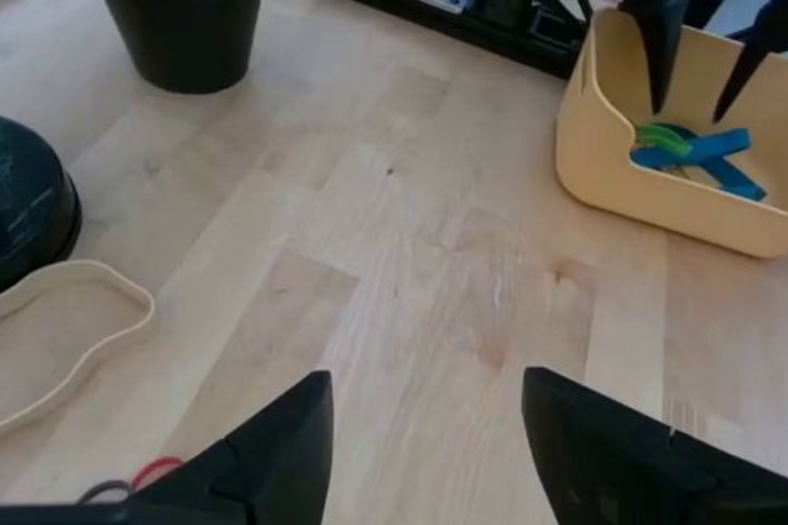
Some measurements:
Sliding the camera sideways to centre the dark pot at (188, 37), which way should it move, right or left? left
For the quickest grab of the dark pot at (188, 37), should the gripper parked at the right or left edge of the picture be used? left
